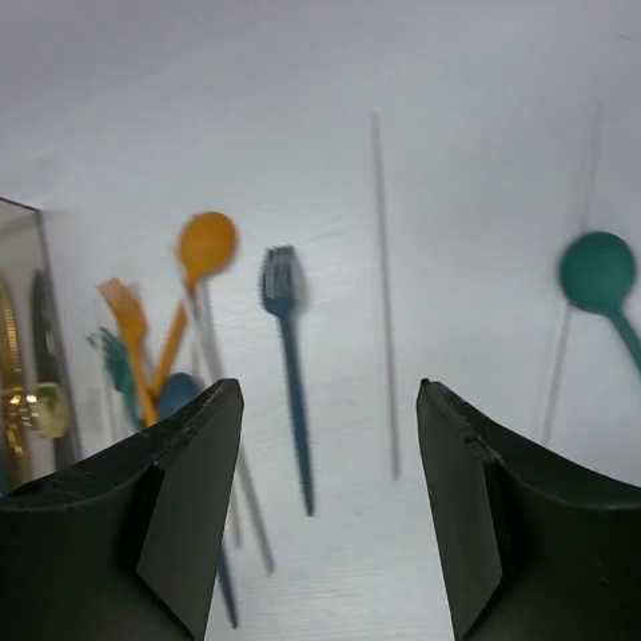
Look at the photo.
What distance is the teal spoon at pixel (598, 271) from the robot's fingertips (mm)?

205mm.

